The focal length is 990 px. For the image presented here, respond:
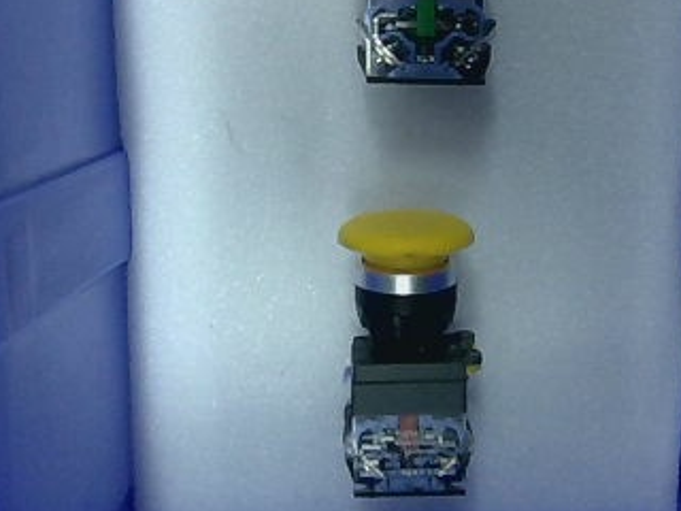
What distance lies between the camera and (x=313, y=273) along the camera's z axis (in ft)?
1.033

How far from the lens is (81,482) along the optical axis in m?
0.278

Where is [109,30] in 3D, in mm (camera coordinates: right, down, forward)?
(-70, -68, 298)

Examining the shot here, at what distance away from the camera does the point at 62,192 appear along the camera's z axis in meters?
0.255

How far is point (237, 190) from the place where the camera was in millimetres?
311

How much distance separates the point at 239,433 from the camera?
0.324 m

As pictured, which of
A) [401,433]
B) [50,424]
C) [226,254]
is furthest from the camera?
[226,254]

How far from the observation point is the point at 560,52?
30.0 cm

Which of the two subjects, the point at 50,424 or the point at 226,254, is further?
the point at 226,254

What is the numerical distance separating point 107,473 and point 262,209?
9.2 cm

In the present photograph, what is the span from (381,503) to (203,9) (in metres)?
0.168

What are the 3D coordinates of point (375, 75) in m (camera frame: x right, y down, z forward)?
(0.010, -0.050, 0.273)

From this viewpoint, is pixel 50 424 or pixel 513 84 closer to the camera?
pixel 50 424

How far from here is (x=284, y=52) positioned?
0.302 meters

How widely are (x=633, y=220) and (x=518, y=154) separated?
0.043 meters

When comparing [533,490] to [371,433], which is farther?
[533,490]

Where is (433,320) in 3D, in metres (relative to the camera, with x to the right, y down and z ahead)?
(0.027, 0.019, 0.291)

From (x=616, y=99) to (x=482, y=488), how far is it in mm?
132

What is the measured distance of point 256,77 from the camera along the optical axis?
11.96 inches

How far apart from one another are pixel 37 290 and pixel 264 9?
11.4 cm

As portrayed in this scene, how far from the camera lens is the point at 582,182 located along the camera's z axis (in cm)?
30.8

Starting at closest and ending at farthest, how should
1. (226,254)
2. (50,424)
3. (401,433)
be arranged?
(50,424), (401,433), (226,254)
